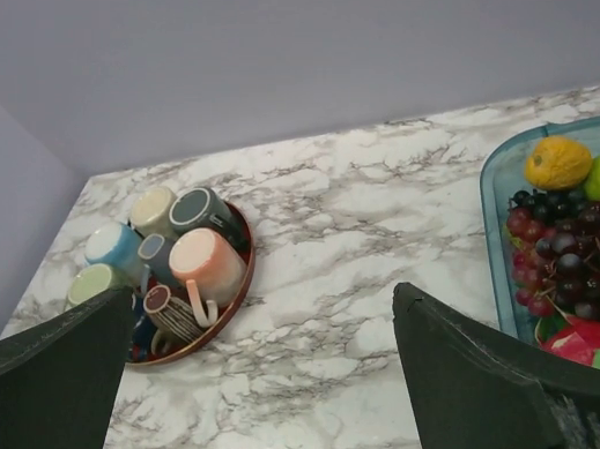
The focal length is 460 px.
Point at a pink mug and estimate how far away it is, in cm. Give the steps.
Position in the image: (205, 263)
Edge pixels: (190, 231), (227, 305)
Span in pixels = sqrt((227 - 190)**2 + (305 - 231)**2) = 83 px
Actual span ~ 11.6 cm
Distance = focal length * actual span / span in pixels = 460 * 11.6 / 83 = 64.3 cm
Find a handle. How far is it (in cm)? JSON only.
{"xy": [205, 321], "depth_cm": 60.7}
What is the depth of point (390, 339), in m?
0.525
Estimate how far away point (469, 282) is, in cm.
52.6
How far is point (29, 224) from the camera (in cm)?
95.4
